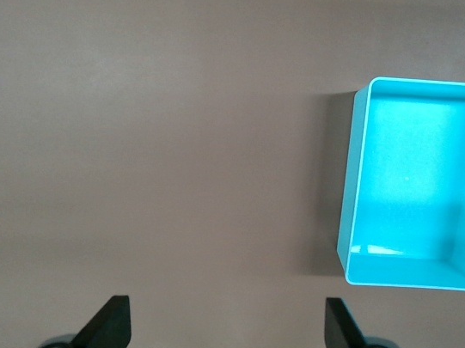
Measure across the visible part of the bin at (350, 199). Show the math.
Real size ≈ 32.5 cm
Edges: (424, 287), (438, 81)
Apparent size = √((438 − 424)² + (287 − 81)²) = 206 px
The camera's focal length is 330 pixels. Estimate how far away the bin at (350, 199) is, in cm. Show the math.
Distance = focal length × real size / apparent size = 330 × 32.5 / 206 = 52.1 cm
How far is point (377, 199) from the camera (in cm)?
60.6
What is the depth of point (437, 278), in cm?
55.7
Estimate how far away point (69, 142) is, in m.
0.593
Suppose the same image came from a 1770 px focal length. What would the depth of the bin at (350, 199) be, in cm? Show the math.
Distance = focal length × real size / apparent size = 1770 × 32.5 / 206 = 279.2 cm
